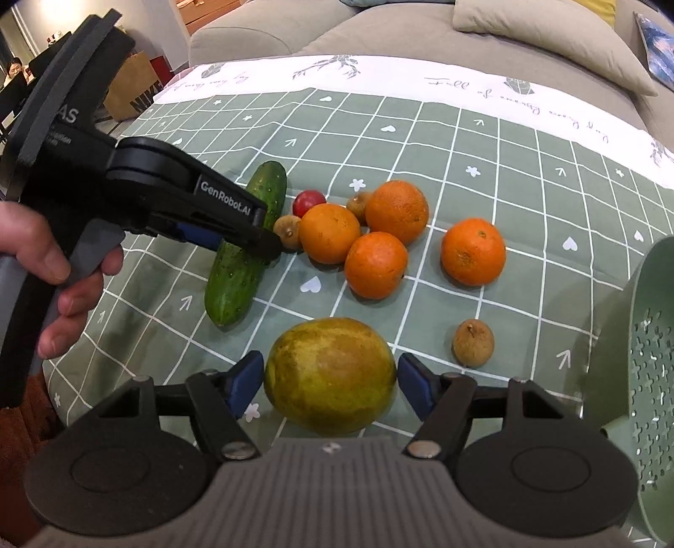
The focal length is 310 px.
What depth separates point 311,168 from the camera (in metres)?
0.28

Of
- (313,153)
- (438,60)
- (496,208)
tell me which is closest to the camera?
(496,208)

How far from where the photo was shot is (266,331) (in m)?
0.21

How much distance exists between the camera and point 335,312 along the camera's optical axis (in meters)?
0.21

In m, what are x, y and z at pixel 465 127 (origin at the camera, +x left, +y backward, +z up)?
(-0.142, -0.289, 0.169)

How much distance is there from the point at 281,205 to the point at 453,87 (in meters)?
0.29

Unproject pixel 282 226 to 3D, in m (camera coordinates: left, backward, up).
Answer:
(0.038, -0.229, 0.043)

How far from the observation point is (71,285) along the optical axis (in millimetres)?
124

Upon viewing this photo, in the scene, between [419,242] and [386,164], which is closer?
[419,242]

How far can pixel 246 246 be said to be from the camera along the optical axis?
0.598 ft

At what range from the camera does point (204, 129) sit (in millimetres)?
367

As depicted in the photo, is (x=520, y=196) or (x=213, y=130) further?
(x=213, y=130)

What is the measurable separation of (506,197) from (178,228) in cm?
26.2

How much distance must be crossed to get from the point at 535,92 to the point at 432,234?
1.093ft

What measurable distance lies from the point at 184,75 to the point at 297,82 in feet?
1.16

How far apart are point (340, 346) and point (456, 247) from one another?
0.365 feet

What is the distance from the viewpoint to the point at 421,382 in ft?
0.34

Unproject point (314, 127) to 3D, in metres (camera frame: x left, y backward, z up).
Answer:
(0.022, -0.319, 0.174)

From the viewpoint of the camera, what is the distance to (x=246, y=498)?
42mm

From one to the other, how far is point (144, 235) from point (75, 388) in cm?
16.8

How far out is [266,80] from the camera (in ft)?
1.37

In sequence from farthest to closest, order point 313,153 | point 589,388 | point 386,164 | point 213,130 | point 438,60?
point 438,60 > point 213,130 > point 313,153 > point 386,164 > point 589,388
